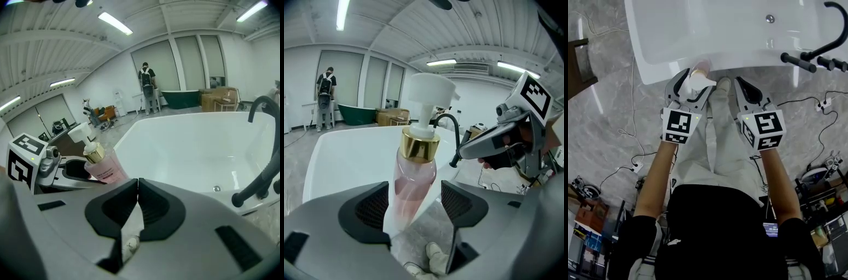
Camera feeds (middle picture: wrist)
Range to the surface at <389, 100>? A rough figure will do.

11 ft

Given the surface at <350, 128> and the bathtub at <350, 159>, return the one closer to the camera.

the bathtub at <350, 159>

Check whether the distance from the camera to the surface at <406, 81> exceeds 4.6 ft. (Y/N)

Y

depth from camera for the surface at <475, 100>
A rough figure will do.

10 ft

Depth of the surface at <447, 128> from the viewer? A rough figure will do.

13 ft

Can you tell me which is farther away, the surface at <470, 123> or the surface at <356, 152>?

the surface at <470, 123>

